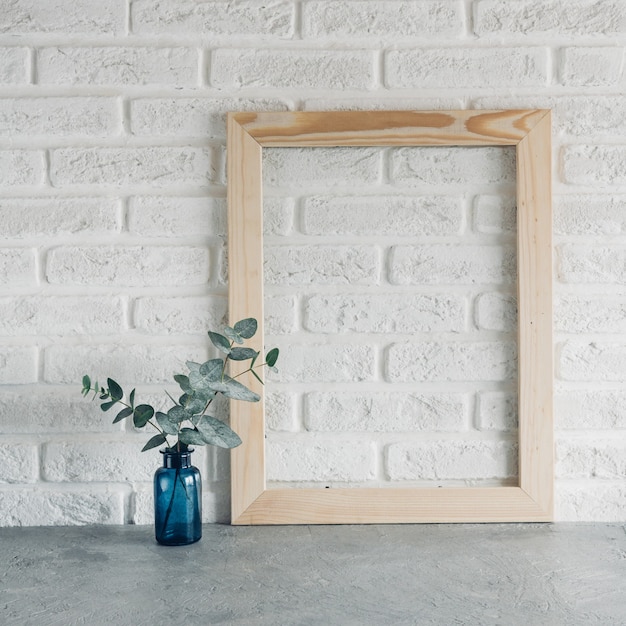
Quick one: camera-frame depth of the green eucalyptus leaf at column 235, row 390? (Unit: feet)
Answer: 4.3
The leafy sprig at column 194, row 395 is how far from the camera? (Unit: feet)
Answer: 4.3
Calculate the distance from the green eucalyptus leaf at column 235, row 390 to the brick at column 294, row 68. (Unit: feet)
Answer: 1.4
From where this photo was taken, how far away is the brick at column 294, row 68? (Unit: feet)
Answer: 4.7
